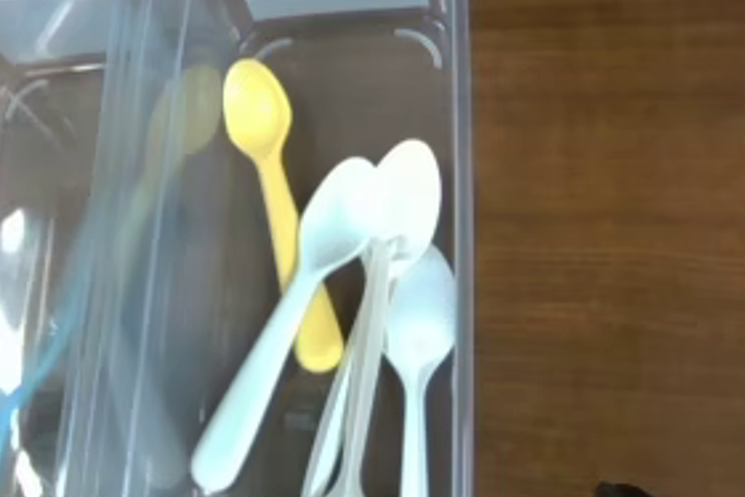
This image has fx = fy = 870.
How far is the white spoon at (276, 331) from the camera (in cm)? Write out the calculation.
True span ≈ 15.8 cm
Edge pixels: (193, 476), (373, 165)
Span in pixels = sqrt((373 - 193)^2 + (476 - 165)^2) = 359 px
Distance from the camera = focal length * true span / span in pixels = 870 * 15.8 / 359 = 38.3 cm
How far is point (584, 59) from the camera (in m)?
0.405
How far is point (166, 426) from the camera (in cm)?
39.4
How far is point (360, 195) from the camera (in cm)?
38.5
